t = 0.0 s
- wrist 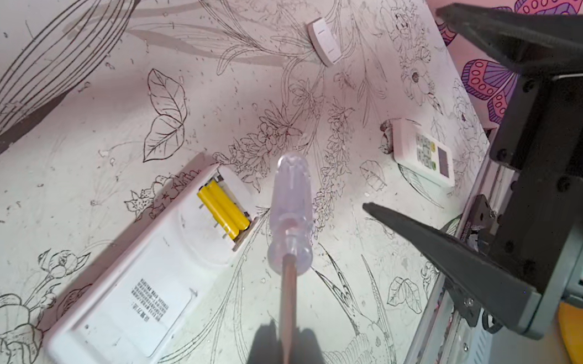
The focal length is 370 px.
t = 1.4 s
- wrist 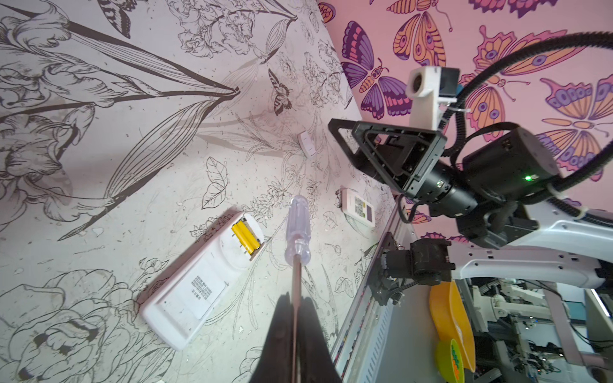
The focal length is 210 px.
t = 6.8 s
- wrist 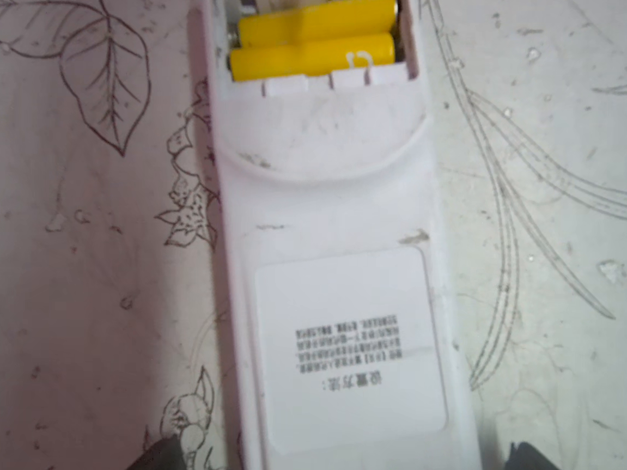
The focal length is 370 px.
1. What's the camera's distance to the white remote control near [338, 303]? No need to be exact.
86mm
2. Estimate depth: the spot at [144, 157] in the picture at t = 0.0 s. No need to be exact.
252mm
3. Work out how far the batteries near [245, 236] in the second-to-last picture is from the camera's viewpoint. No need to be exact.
279mm
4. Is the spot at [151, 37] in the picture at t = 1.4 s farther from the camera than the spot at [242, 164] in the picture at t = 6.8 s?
Yes
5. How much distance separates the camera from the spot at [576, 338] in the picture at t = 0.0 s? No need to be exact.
701mm
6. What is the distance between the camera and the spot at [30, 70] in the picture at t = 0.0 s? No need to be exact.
212mm
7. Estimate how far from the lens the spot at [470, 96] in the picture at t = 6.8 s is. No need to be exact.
109mm
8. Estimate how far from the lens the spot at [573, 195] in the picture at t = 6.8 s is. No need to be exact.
103mm
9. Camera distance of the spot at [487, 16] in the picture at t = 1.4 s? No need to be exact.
514mm
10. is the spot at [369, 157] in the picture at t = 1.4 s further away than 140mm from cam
Yes
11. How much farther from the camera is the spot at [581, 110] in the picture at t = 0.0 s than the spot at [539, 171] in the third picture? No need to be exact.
86mm
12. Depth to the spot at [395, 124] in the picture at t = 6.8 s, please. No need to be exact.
89mm
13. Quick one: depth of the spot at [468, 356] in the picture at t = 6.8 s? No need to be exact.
98mm
